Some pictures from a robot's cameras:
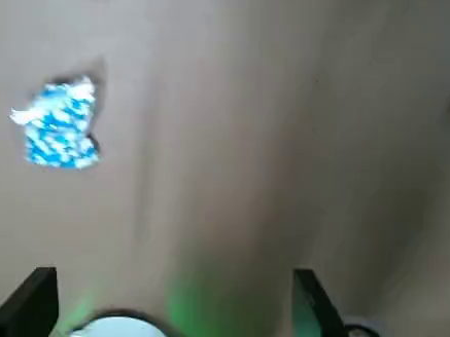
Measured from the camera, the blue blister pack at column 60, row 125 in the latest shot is forty-three centimetres away.
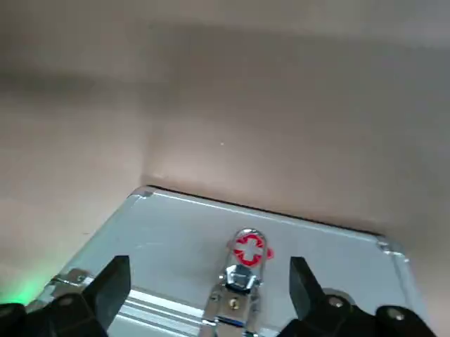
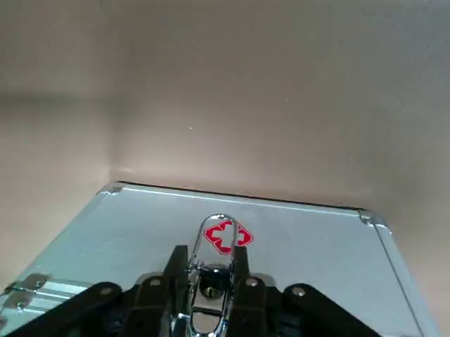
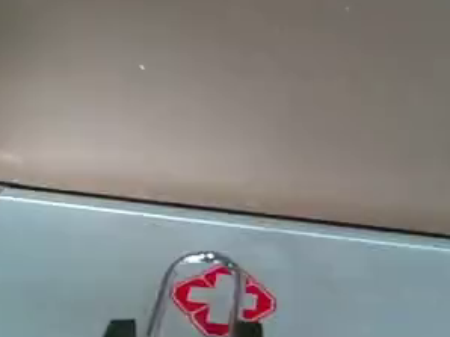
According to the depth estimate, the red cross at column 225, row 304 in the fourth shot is nineteen centimetres from the camera.
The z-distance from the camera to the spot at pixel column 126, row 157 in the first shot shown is forty-eight centimetres.
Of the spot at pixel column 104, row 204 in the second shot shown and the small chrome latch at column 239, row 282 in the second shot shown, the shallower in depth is the small chrome latch at column 239, row 282 in the second shot shown.
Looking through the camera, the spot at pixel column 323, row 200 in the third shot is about twenty-three centimetres away.
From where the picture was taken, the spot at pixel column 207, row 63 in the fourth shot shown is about twenty-one centimetres away.
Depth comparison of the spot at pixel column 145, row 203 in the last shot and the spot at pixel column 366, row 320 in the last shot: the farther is the spot at pixel column 145, row 203 in the last shot.
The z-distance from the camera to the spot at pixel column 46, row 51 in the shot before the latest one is twenty centimetres.
